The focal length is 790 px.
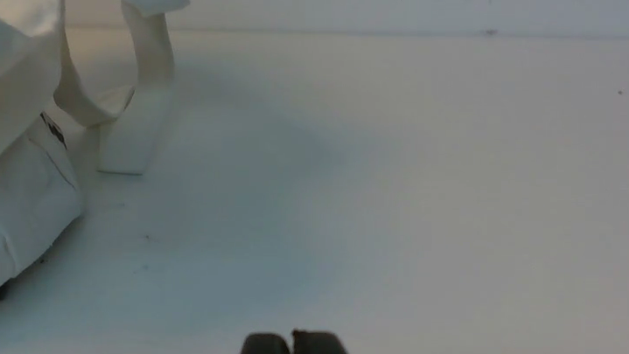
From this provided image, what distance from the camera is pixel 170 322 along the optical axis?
0.318 m

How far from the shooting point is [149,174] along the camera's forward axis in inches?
15.82

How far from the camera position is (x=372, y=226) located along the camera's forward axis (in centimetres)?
38.6

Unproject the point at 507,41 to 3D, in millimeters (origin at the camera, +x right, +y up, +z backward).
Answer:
(138, 97, -585)

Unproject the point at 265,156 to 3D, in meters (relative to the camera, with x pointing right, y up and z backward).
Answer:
(-0.027, 0.011, -0.428)

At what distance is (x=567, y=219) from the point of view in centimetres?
40.5

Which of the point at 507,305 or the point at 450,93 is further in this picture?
the point at 450,93

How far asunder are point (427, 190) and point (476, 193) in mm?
25

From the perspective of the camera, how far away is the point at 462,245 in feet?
1.249

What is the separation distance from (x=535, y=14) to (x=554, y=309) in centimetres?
29.3

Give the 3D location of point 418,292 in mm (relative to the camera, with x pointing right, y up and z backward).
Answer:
(45, -50, -349)

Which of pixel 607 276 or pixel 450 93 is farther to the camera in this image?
pixel 450 93

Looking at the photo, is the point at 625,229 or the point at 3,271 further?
the point at 625,229

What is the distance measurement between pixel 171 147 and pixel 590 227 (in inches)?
8.57

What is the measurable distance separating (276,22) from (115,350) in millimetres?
322

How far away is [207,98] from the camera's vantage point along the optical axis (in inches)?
18.65

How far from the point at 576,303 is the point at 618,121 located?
184 mm

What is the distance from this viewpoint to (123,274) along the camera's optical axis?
1.115ft

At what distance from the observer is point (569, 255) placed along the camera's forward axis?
0.381 meters

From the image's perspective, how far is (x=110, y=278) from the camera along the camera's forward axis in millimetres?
337

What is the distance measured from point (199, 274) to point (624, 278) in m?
0.192
